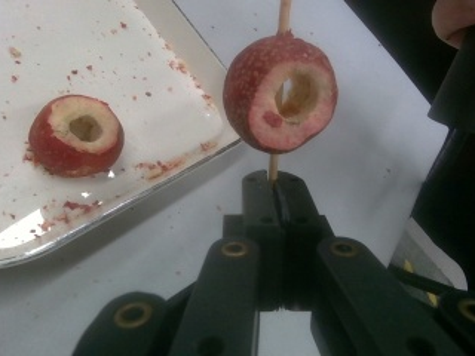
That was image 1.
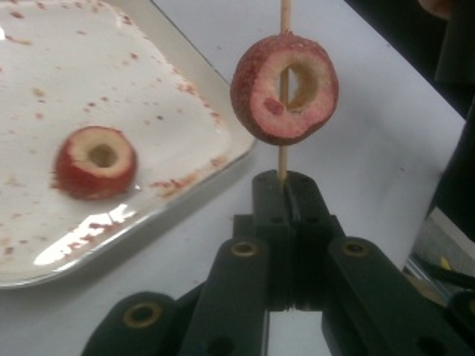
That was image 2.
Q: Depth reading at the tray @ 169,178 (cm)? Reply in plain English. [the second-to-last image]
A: The distance between the lens and the tray @ 169,178 is 12.9 centimeters.
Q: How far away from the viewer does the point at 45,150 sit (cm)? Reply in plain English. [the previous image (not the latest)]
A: Seen from the camera, the point at 45,150 lies at a depth of 10.9 centimeters.
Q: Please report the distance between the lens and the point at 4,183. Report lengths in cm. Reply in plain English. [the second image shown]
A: The depth of the point at 4,183 is 12.5 centimeters.
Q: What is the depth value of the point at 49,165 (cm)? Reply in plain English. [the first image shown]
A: The point at 49,165 lies at roughly 11.2 centimeters from the camera.
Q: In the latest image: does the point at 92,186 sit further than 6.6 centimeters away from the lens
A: Yes.
